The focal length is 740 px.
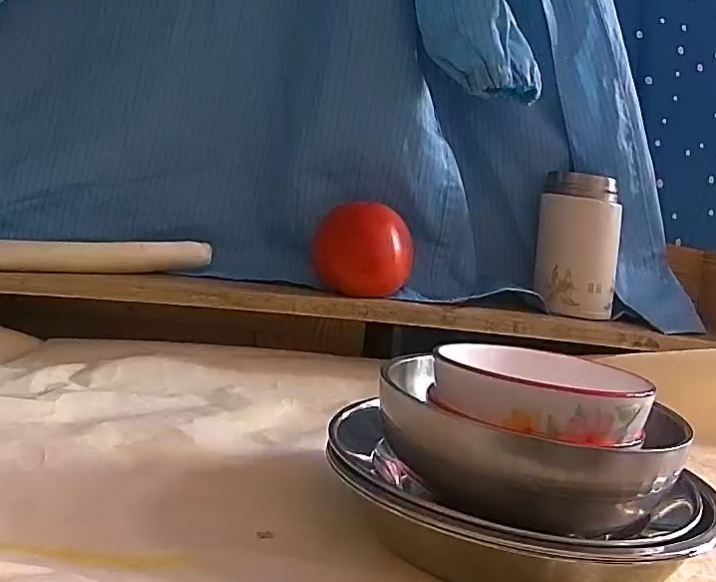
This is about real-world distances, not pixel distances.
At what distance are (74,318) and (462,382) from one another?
0.338m

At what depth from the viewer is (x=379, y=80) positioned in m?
0.525

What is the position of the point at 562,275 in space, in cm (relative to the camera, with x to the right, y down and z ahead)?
(15.5, -1.5, 55.0)

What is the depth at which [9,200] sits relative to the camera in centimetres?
49.4

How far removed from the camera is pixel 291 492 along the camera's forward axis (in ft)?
0.984

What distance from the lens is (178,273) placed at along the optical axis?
53.0 centimetres

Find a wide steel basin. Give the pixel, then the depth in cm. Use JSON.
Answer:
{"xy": [526, 561], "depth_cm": 21.3}

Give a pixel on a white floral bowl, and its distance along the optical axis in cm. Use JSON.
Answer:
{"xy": [545, 393], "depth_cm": 23.9}

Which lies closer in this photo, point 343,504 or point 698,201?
point 343,504

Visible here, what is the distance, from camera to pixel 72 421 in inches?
14.15

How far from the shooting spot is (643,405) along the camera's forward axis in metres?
0.247

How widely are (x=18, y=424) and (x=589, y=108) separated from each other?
48.2cm

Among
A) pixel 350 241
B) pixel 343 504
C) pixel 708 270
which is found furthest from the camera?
pixel 708 270

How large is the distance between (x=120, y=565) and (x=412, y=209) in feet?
1.281

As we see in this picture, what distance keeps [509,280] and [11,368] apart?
377 mm

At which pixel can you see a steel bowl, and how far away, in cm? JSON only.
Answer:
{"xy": [526, 461], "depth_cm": 23.3}

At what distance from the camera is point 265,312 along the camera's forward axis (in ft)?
1.670

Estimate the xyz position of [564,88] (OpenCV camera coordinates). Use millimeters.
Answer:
(171, -165, 574)

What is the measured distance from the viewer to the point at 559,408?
0.781 ft

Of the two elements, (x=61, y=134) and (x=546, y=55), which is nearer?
(x=61, y=134)
